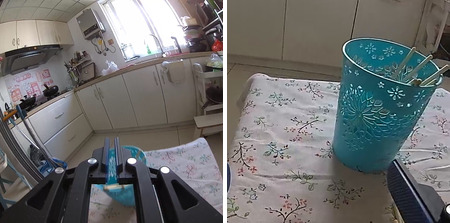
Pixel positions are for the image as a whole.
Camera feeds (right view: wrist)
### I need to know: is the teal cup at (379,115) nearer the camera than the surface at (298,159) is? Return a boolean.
True

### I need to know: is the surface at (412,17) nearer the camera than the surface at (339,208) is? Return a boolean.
False

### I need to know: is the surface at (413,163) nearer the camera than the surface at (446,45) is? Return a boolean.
True

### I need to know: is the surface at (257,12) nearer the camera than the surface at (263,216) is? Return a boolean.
False

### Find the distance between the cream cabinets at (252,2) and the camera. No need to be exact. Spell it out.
One hundred ten centimetres

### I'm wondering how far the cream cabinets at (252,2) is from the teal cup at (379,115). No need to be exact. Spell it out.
One hundred fourteen centimetres

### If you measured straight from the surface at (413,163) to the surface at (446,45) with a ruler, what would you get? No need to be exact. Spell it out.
Ninety-eight centimetres

